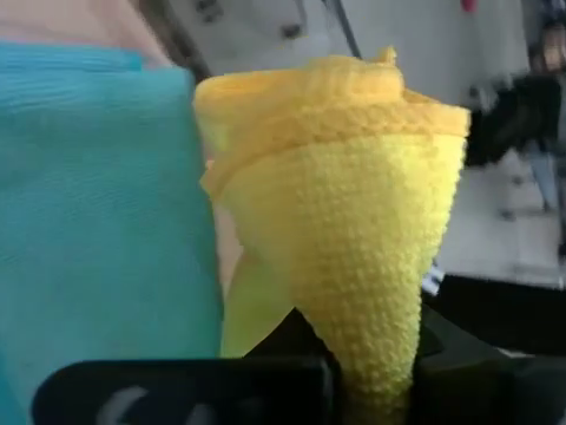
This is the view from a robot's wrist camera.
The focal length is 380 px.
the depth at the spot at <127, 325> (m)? 0.198 m
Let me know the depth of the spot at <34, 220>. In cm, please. 17.5 cm
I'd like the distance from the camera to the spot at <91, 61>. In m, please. 0.195 m
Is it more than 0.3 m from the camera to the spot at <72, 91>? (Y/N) N
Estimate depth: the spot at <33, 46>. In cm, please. 17.8 cm
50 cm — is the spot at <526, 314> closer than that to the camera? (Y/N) Y
